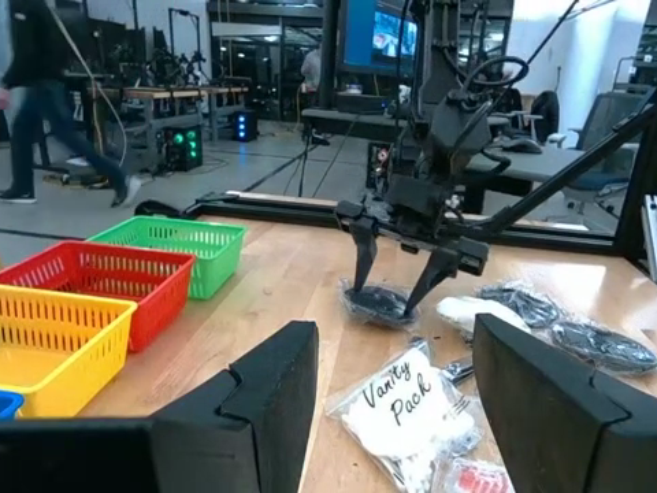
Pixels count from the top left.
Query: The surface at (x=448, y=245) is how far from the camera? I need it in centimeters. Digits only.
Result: 47.1
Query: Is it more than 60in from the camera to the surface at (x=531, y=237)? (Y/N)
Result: N
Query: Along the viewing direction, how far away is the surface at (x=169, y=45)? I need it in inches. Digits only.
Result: 182.4
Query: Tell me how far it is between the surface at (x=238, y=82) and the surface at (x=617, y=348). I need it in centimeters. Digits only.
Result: 507.4
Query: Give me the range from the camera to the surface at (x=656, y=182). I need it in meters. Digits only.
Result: 0.653
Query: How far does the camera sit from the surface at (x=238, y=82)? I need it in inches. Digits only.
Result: 194.7
